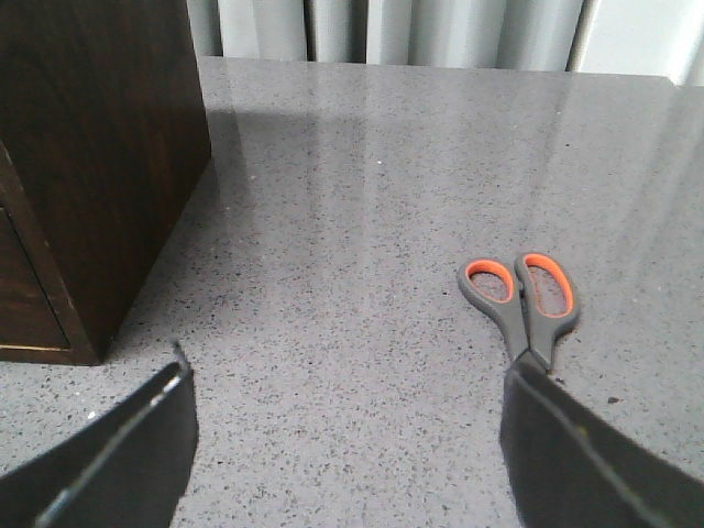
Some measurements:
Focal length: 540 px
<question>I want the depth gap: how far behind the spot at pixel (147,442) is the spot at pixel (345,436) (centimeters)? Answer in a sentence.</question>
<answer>The spot at pixel (345,436) sits deeper in the scene than the spot at pixel (147,442), by 20.2 cm.</answer>
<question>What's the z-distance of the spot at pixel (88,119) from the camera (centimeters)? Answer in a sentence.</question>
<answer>From the look of it, the spot at pixel (88,119) is 29.0 cm from the camera.</answer>
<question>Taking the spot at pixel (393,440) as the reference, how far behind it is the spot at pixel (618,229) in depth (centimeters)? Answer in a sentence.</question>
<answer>From the camera, the spot at pixel (618,229) is more distant than the spot at pixel (393,440) by 14.3 cm.</answer>
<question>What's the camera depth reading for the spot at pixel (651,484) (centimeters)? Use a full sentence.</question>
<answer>The camera's distance to the spot at pixel (651,484) comes out to 7.2 cm.</answer>
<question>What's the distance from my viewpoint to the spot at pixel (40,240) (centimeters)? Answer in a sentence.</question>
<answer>From the lens, the spot at pixel (40,240) is about 26.1 cm away.</answer>
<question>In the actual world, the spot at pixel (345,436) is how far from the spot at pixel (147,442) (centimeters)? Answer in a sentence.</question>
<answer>The vector from the spot at pixel (345,436) to the spot at pixel (147,442) has a length of 21.5 cm.</answer>
